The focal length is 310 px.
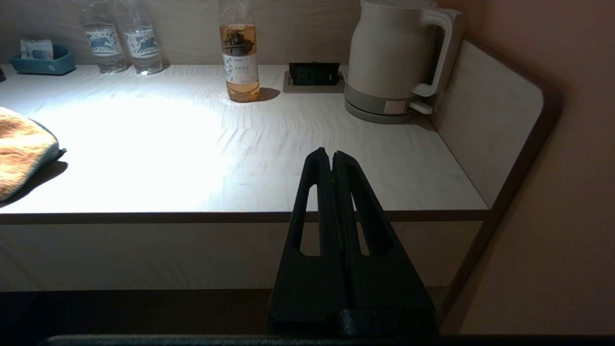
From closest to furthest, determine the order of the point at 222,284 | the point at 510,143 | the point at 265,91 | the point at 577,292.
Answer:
the point at 577,292
the point at 510,143
the point at 222,284
the point at 265,91

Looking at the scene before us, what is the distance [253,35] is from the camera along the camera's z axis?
55.9cm

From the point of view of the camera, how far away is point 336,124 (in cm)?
54.9

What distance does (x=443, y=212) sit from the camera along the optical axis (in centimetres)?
39.8

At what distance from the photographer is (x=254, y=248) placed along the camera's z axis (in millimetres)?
413

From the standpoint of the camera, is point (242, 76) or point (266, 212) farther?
point (242, 76)

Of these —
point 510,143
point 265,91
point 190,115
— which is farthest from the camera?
point 265,91

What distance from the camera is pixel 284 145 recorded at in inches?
19.57

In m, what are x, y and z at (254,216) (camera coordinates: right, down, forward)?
(-0.066, 0.052, 0.382)

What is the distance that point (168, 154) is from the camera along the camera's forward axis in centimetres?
47.1

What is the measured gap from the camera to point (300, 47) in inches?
30.18

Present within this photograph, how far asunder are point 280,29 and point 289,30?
22 millimetres

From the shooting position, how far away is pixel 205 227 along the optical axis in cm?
38.7

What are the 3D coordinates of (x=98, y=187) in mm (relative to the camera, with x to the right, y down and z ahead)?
(-278, 18, 407)

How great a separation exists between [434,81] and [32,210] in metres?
0.57

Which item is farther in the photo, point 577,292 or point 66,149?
point 66,149

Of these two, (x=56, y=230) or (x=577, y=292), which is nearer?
(x=577, y=292)

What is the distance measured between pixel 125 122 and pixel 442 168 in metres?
0.54

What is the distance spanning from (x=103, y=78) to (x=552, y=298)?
0.90m

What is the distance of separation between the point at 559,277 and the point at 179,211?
1.402ft

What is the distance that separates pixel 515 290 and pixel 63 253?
0.59m

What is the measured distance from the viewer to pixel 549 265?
335mm

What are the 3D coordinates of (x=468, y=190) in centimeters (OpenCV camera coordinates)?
(21.7, 2.2, 42.4)
